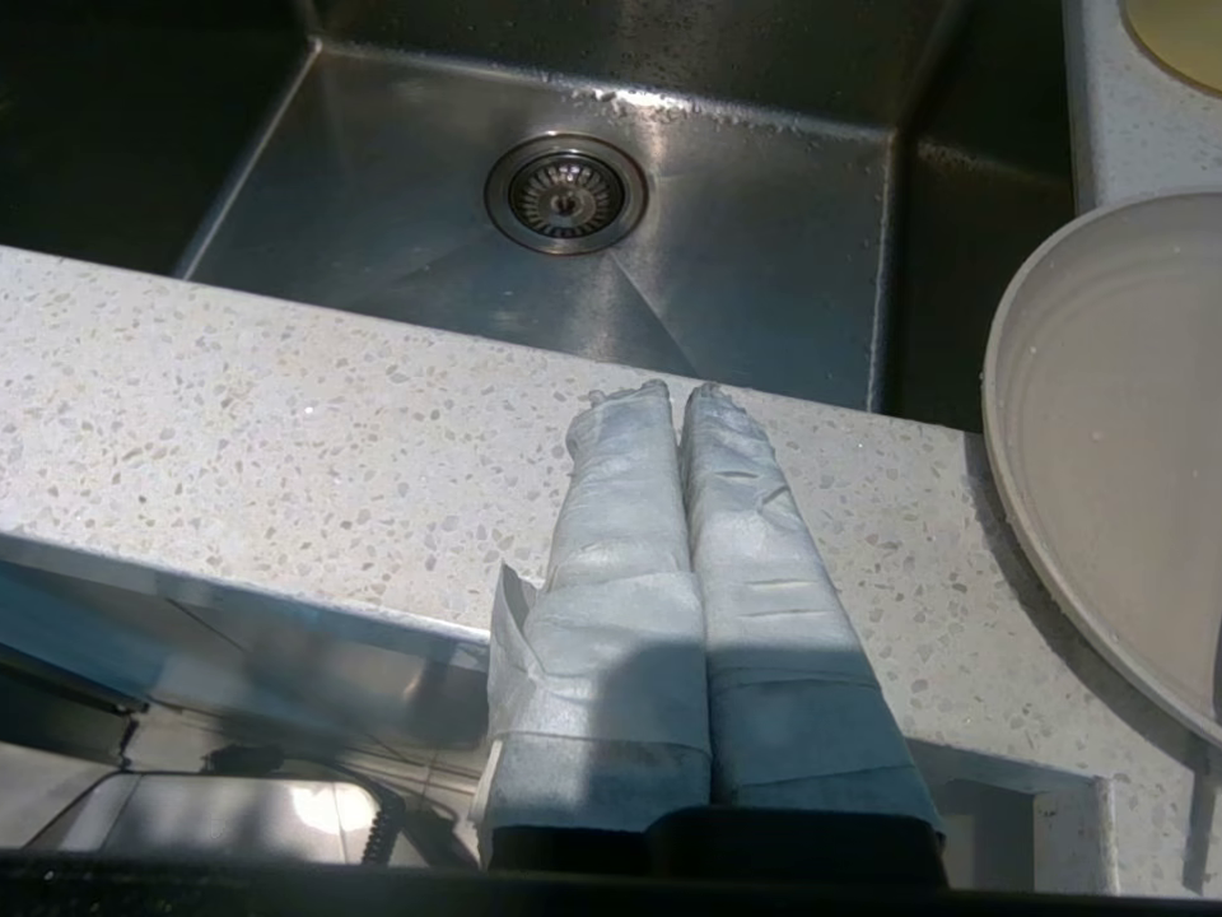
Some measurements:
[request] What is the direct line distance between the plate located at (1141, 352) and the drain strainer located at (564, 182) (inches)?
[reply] Around 16.4 inches
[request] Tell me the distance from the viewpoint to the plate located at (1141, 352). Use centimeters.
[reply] Around 26.5 centimeters
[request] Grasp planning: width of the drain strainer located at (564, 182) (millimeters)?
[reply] Around 113 millimeters
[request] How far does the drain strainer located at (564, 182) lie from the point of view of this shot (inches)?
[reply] Around 23.2 inches
